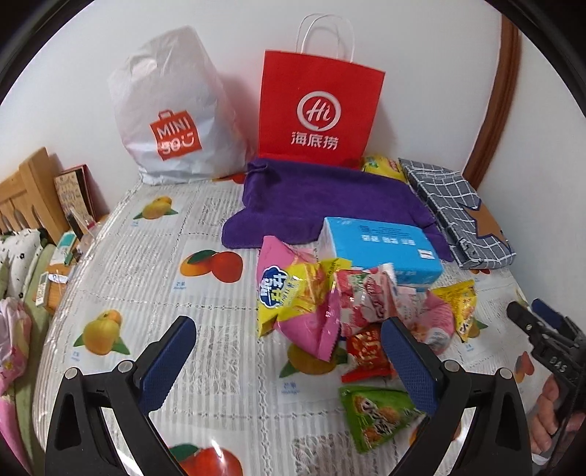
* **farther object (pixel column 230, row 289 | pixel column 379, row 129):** pixel column 379, row 129
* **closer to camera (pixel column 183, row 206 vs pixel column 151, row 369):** pixel column 151, row 369
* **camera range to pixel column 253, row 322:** 0.23 metres
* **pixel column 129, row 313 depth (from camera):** 0.21 metres
